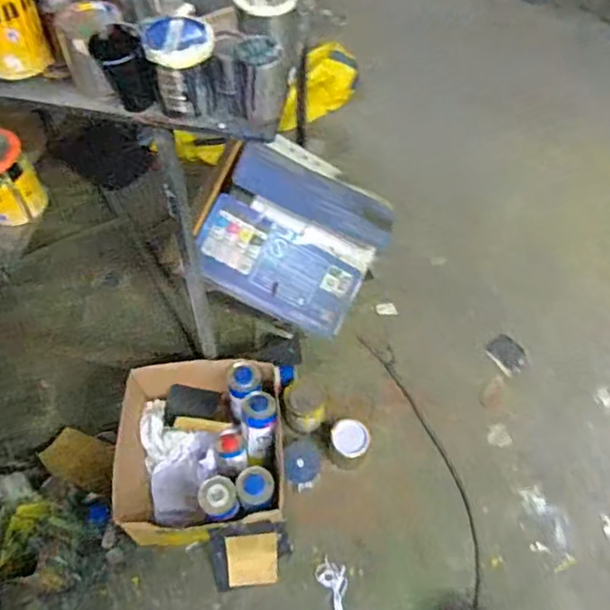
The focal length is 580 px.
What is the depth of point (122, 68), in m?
0.841
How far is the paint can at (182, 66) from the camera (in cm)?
88.0
